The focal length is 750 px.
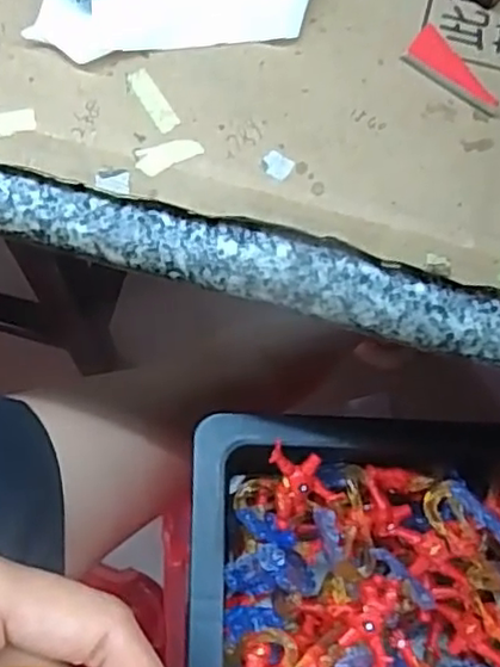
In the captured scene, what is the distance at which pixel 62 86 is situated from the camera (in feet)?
0.85

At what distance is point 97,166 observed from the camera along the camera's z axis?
0.25 m

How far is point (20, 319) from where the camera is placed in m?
0.86

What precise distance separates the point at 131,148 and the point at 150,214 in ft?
0.08

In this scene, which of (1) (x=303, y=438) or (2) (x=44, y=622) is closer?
(2) (x=44, y=622)

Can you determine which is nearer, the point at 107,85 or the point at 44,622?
the point at 44,622

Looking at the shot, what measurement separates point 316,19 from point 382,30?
0.081ft

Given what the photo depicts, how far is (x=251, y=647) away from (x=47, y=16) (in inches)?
12.12

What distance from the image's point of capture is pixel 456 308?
259 mm

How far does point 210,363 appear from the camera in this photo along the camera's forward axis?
640 millimetres

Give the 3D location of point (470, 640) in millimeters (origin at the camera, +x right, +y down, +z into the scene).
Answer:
(113, 157, 402)

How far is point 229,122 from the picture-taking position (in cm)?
26.0

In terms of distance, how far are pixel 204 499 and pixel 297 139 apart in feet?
0.67

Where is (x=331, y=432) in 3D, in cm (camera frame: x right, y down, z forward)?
(4.2, 5.2, 40.5)

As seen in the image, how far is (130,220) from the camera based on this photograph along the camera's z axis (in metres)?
0.26

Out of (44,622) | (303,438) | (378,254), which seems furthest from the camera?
(303,438)

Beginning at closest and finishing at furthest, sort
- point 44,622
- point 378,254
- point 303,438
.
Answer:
point 44,622
point 378,254
point 303,438

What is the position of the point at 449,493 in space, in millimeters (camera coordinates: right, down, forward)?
(97, 78, 379)

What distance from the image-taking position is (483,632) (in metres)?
0.40

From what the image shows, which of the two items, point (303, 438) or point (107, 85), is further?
point (303, 438)

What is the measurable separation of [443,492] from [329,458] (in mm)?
61

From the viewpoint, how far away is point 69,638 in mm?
173

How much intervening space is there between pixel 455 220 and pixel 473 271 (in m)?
0.02
